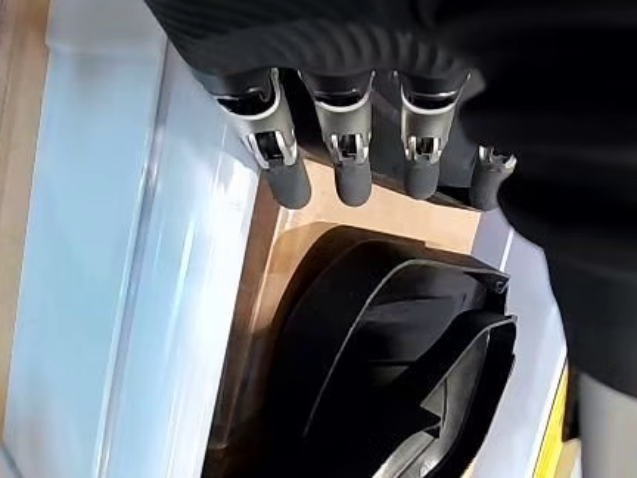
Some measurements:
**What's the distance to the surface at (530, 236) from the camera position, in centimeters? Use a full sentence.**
The distance between the lens and the surface at (530, 236) is 6.3 centimeters.

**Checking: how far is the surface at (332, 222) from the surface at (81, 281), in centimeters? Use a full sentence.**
The distance separating the surface at (332, 222) and the surface at (81, 281) is roughly 13.0 centimeters.

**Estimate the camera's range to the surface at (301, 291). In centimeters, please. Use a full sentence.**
The estimated depth of the surface at (301, 291) from the camera is 26.1 centimeters.

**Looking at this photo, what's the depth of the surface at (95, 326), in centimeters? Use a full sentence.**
Measured from the camera, the surface at (95, 326) is 21.9 centimeters away.

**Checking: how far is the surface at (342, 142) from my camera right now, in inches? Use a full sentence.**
Relative to the camera, the surface at (342, 142) sits at a depth of 6.1 inches.

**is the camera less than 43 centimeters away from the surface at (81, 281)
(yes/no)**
yes

